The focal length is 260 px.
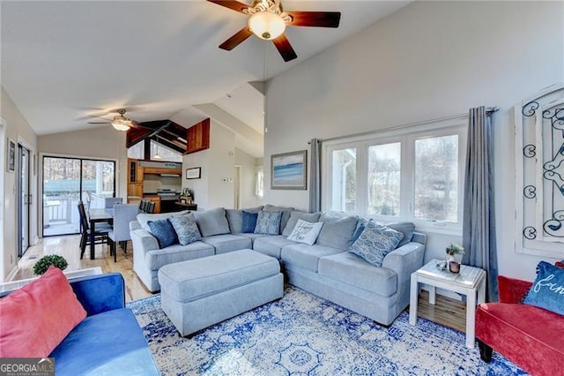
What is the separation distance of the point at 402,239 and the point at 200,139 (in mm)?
6519

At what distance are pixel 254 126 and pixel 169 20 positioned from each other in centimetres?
494

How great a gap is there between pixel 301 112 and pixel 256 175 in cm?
561

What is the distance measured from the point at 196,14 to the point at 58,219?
7.03m

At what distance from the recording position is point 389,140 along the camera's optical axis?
3.53 m

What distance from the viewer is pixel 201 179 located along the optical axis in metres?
7.96

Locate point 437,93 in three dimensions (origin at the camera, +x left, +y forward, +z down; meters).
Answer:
(-1.82, 3.01, -1.11)

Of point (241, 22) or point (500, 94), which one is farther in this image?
point (241, 22)

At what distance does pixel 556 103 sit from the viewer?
2.22 metres

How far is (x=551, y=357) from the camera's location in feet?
4.82

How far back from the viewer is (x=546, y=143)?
229 centimetres

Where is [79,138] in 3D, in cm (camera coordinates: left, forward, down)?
(537, 682, -132)

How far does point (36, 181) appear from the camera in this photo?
602 cm

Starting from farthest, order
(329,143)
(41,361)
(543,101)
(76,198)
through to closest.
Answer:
(76,198), (329,143), (543,101), (41,361)

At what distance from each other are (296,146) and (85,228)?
14.0 ft

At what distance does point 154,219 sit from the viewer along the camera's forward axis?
12.1ft

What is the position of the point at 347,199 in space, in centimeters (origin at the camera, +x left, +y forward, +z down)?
(-106, 414, 19)

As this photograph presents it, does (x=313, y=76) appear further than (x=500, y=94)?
Yes

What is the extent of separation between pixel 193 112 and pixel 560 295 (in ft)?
24.7

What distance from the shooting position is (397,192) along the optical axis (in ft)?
11.3

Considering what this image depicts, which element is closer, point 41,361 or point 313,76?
point 41,361

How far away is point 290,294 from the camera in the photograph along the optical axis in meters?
3.08

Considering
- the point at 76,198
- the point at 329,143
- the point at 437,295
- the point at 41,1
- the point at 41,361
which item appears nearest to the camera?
the point at 41,361
